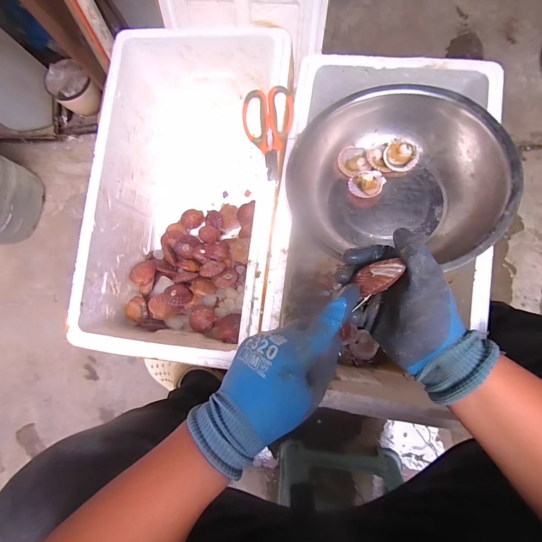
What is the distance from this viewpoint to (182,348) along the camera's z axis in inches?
21.69

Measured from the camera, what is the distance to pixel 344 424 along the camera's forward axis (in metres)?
0.740

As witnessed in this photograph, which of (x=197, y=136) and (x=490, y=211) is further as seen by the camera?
(x=197, y=136)

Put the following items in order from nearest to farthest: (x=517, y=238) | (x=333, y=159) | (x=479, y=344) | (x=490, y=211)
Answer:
1. (x=479, y=344)
2. (x=490, y=211)
3. (x=333, y=159)
4. (x=517, y=238)

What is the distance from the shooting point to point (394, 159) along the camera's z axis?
0.609 meters

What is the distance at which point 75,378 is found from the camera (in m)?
0.837

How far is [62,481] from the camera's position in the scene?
30.3cm

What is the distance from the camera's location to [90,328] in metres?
0.584

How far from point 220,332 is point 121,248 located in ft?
1.009

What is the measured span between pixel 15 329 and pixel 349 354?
0.946 meters

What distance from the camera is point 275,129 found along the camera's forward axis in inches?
18.43

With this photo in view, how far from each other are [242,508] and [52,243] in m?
0.915

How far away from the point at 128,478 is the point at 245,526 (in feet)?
0.655

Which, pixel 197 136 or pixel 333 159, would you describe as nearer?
pixel 333 159

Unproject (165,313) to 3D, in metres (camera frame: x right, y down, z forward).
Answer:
(-0.249, 0.100, 0.678)

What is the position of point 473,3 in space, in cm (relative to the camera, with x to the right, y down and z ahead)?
(56.7, -75.2, 81.1)

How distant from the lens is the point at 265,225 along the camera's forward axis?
552 mm

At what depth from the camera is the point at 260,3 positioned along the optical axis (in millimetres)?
667

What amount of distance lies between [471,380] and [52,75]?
1.070 meters

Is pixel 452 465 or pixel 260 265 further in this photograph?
pixel 260 265

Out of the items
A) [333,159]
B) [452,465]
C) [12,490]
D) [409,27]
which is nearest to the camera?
[12,490]

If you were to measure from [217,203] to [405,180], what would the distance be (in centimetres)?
48.7

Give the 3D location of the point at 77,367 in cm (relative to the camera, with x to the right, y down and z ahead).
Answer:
(-55.8, 27.8, 83.4)
